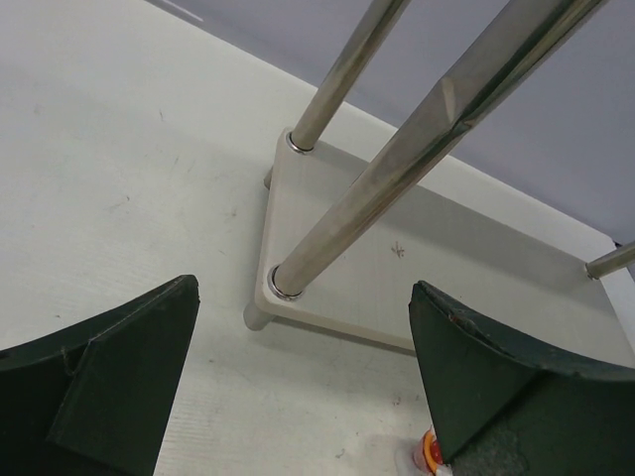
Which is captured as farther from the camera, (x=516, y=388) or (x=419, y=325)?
(x=419, y=325)

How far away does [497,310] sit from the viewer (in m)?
0.395

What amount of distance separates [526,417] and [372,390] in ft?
1.001

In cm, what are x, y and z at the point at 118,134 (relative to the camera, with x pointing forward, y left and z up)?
(36.5, 18.6, 10.2)

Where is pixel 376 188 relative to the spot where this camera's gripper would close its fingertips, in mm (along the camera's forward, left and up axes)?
(44, -35, 44)

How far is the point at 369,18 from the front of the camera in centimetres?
28.0

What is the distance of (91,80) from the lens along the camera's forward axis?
1.254 feet

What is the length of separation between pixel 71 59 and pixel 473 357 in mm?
457

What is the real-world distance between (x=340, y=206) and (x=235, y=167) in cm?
23.0

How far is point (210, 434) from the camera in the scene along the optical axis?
0.271m

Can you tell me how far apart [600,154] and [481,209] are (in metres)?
0.255

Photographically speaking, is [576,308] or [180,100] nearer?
[180,100]

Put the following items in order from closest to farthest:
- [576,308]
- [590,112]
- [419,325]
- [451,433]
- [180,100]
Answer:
[451,433] → [419,325] → [180,100] → [576,308] → [590,112]

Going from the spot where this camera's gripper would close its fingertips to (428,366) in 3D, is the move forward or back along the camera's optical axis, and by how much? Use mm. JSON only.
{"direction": "back", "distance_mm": 27}

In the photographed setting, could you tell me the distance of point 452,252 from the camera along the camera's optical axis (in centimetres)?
41.1

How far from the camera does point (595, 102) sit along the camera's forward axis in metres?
0.590

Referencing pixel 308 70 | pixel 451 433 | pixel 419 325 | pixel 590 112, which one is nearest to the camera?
pixel 451 433

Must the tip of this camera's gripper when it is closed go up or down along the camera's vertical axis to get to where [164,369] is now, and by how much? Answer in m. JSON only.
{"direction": "down", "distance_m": 0.022}

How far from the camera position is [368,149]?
0.548 m

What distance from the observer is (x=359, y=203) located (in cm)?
20.3

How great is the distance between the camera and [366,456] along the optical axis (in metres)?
0.317

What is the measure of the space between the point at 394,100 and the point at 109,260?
1.512 feet

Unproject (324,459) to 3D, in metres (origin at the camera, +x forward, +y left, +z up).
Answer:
(0.300, -0.007, -0.168)

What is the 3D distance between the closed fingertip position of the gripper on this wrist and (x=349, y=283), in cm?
17.3

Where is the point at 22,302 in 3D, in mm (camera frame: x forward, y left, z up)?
(259, 197, -41)

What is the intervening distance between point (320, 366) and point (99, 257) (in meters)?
0.201

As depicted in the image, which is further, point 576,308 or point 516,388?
point 576,308
